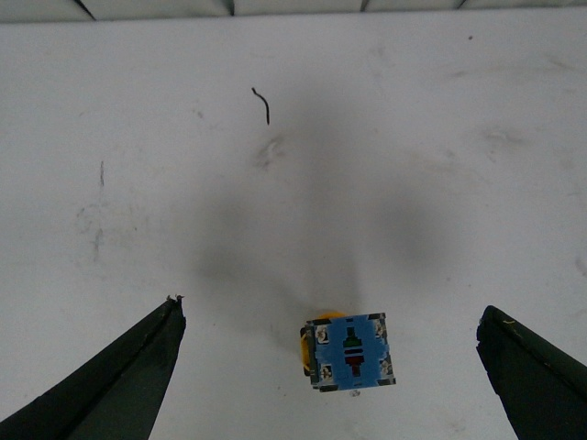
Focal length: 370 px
Input: In the camera's picture, would you move the gripper up or down to point at the yellow button at (354, 352)?
[a] up
[b] down
Output: [b]
Input: Estimate how much forward motion is left before the fingertips draw even with the yellow button at (354, 352).
[a] 0.031 meters
[b] 0.048 meters
[c] 0.075 meters
Output: [a]
Input: So is the yellow button at (354, 352) left of the fingers, or right of them?
[a] left
[b] right
Output: [b]
